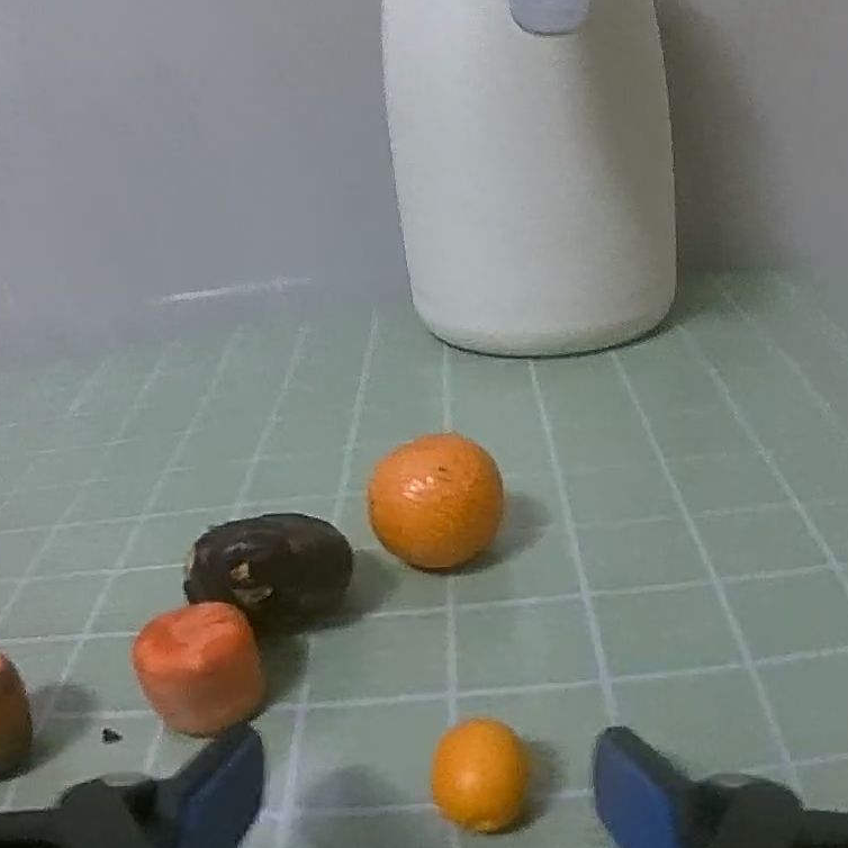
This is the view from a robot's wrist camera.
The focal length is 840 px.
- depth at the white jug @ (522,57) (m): 0.278
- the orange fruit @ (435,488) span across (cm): 3.7
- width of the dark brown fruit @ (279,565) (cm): 2.8
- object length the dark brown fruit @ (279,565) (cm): 4.3
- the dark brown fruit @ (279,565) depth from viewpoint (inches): 8.0
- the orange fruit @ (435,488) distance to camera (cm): 21.9
